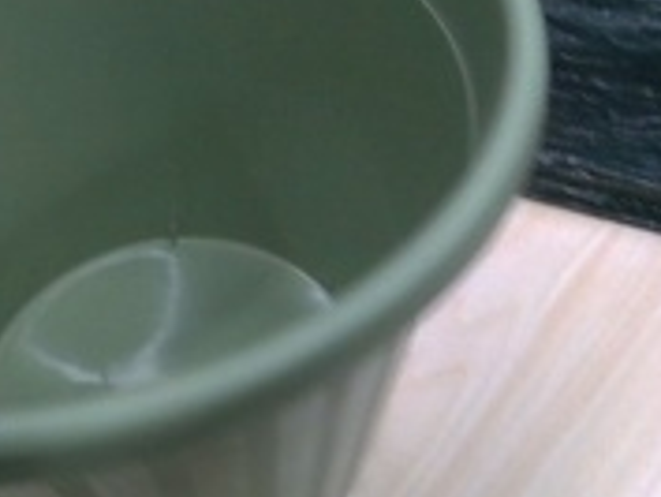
- Can the camera see the bucket right now?
- Yes
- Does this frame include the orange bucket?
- No
- I wonder if point (214, 177) is further away from the camera than point (550, 259).
- No
